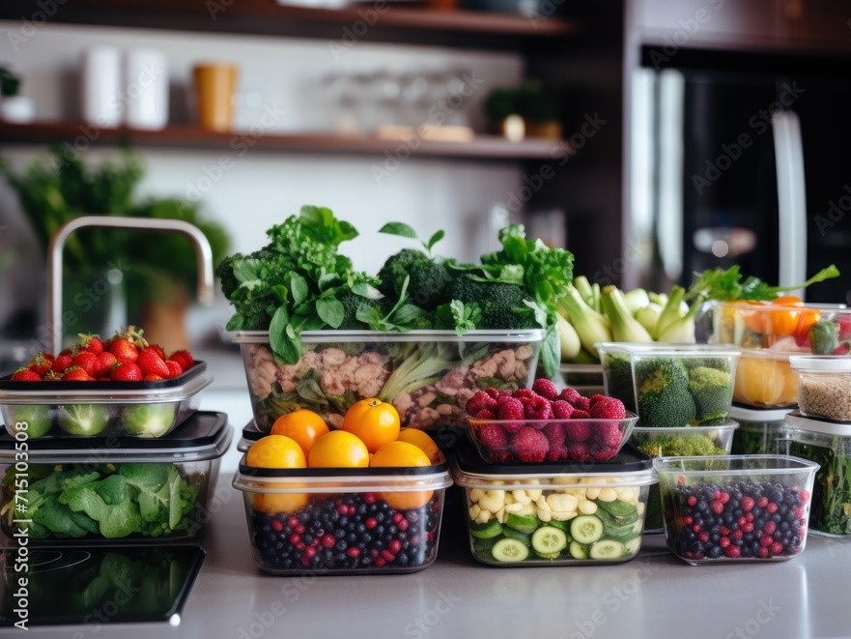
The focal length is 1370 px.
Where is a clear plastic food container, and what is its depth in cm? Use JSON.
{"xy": [387, 373], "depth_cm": 120.8}
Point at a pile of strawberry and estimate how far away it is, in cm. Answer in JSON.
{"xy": [108, 362], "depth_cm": 116.2}
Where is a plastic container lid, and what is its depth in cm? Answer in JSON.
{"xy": [406, 334], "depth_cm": 119.5}
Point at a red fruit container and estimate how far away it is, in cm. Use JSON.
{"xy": [550, 439], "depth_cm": 109.4}
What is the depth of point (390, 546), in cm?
108.5
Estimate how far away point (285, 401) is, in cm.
120.8
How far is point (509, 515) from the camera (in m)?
1.095
